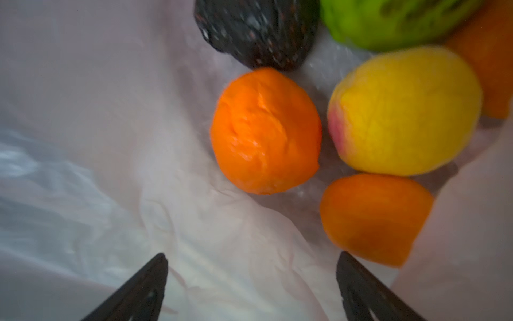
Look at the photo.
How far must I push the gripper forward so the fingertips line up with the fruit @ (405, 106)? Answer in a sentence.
Measured along the approach axis, the fingertips are short of the fruit @ (405, 106) by 0.8 inches.
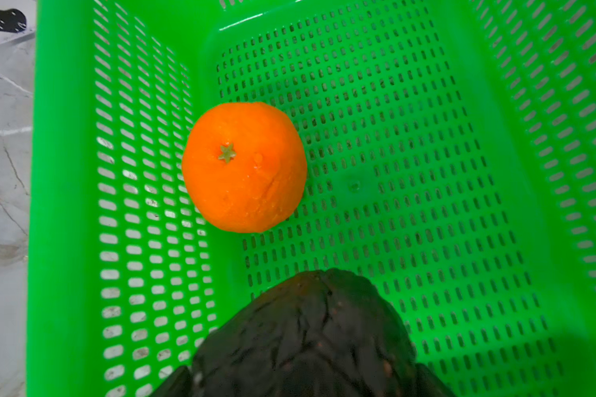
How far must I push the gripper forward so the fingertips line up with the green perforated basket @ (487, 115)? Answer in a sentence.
Measured along the approach axis, the fingertips are short of the green perforated basket @ (487, 115) by 4.9 inches.
